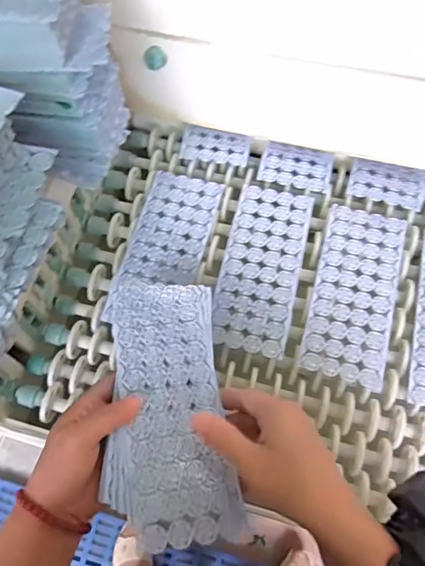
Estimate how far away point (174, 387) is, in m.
0.400
